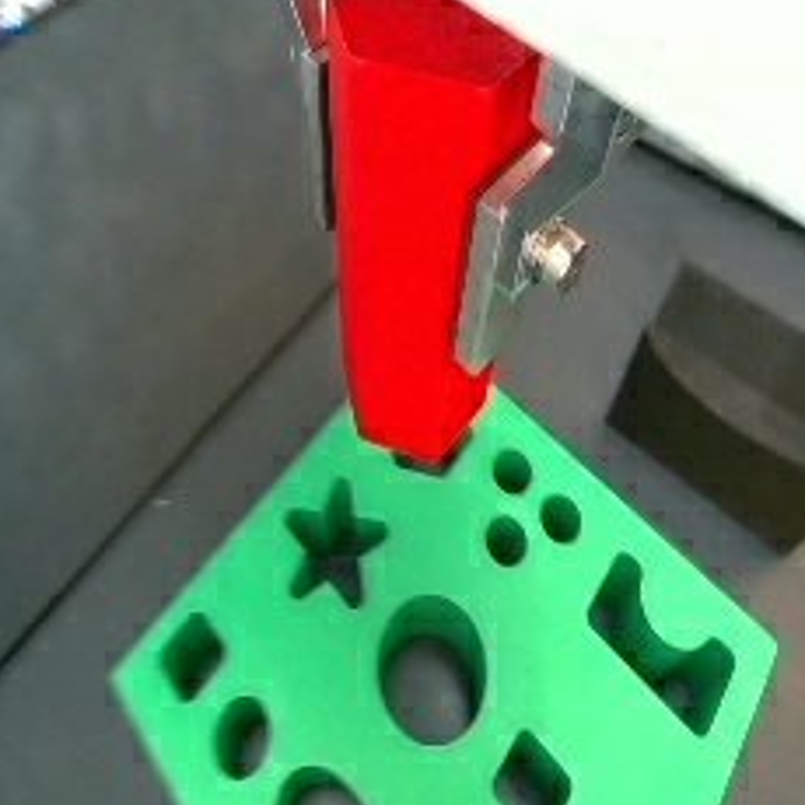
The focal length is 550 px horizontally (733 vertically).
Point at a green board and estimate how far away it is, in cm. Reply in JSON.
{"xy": [610, 677], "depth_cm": 25.6}
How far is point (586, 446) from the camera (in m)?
0.37
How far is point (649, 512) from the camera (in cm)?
34.5
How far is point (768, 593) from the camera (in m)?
0.32
